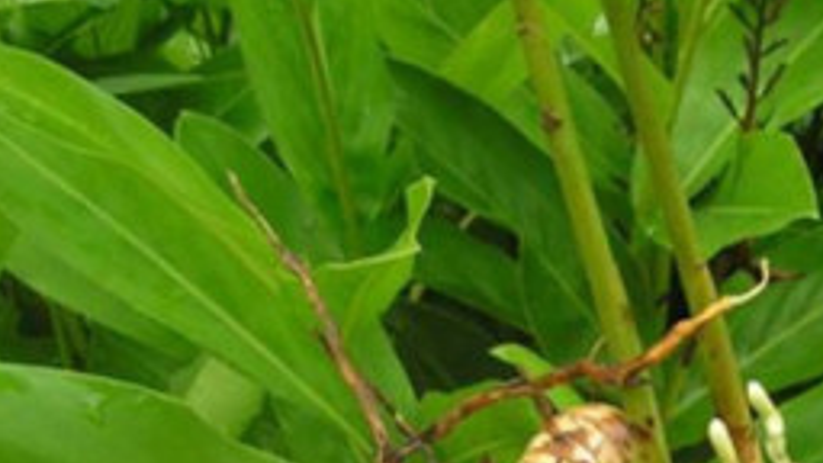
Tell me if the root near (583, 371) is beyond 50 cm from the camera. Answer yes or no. yes
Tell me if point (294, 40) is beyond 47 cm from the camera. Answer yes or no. yes
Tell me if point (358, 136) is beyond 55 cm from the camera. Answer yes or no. yes
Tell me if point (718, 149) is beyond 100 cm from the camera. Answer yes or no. no
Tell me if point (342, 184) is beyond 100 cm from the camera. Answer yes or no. no
